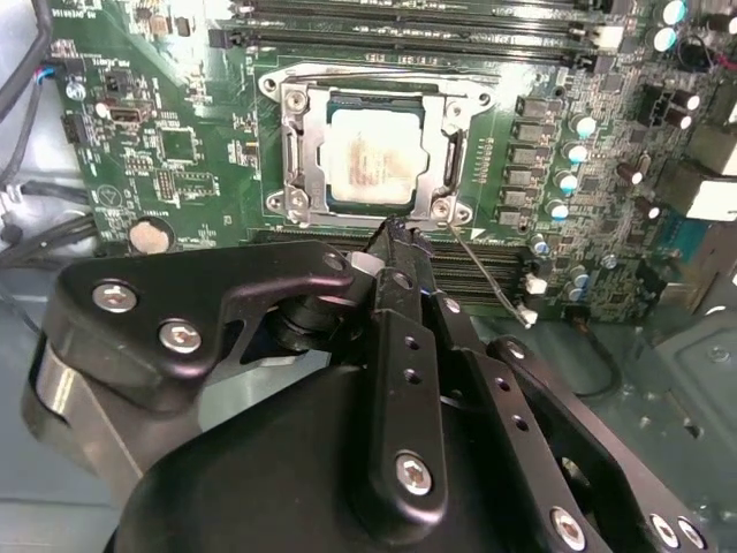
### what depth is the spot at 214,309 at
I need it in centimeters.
Maybe 7.7 cm.

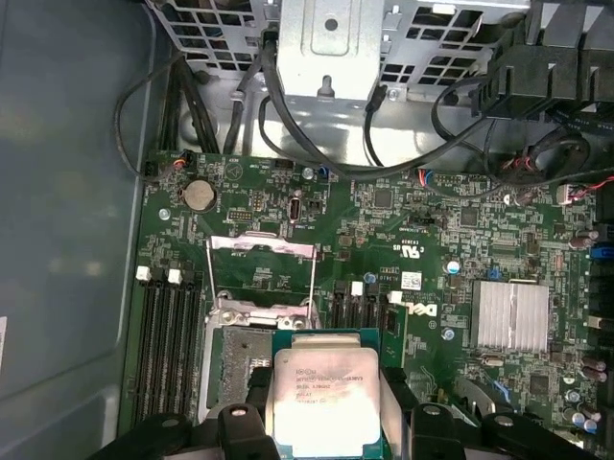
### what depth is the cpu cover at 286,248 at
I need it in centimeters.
Maybe 24.8 cm.

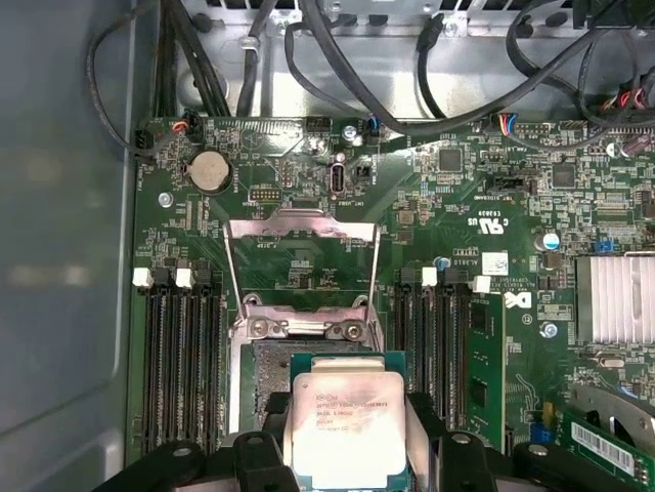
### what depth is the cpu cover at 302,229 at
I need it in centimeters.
Maybe 20.5 cm.

